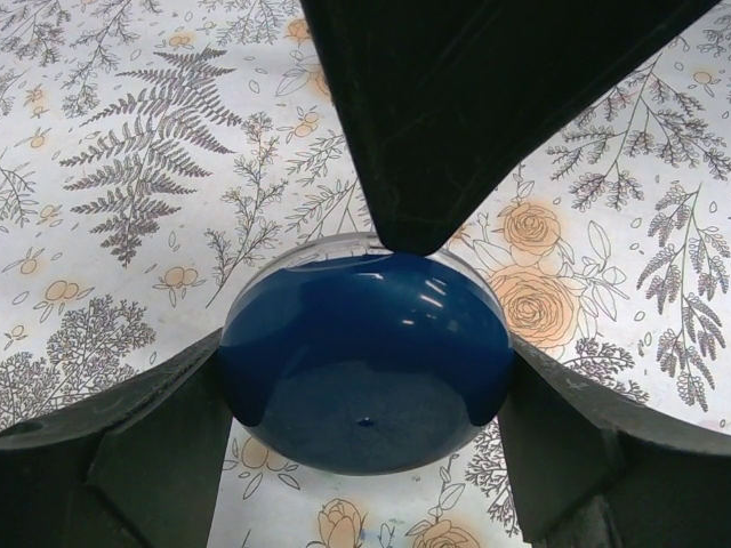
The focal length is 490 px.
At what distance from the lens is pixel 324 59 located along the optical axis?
69mm

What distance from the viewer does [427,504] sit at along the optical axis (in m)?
0.180

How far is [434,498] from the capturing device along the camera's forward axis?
0.593 feet

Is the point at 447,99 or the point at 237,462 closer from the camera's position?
the point at 447,99

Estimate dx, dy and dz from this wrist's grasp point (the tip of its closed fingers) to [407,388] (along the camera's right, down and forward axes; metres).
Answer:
(0.009, 0.005, -0.041)

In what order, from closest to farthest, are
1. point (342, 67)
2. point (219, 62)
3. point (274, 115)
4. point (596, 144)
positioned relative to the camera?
point (342, 67) < point (596, 144) < point (274, 115) < point (219, 62)

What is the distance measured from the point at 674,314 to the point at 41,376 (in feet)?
0.912

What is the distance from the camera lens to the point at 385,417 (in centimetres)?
11.3

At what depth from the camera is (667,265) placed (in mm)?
214

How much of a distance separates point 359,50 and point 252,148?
0.700 feet

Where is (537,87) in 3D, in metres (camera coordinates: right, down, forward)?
(0.027, -0.030, 0.077)

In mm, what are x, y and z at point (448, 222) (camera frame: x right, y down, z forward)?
(16, -10, 96)

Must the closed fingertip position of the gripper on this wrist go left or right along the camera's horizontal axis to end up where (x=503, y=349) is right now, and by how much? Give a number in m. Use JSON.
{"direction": "right", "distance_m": 0.032}

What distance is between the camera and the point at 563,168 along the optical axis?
0.244 metres

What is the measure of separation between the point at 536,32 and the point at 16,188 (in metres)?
0.301

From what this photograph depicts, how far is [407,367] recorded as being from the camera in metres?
0.104

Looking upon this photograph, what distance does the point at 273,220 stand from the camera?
0.811 feet

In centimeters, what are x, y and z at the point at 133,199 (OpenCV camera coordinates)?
(-12.4, -4.0, 26.3)

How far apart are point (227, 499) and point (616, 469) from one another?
0.521ft

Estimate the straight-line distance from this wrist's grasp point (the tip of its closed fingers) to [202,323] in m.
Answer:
0.106

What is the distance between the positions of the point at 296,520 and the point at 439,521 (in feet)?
0.174

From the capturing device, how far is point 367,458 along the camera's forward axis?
0.121m

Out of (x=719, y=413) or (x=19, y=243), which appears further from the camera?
(x=19, y=243)

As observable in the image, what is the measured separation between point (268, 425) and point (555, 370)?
67mm

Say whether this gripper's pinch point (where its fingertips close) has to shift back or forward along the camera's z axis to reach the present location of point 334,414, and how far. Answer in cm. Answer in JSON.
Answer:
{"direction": "back", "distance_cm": 3.6}

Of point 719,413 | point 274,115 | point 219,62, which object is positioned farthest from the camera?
point 219,62

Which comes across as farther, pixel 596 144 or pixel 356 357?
pixel 596 144
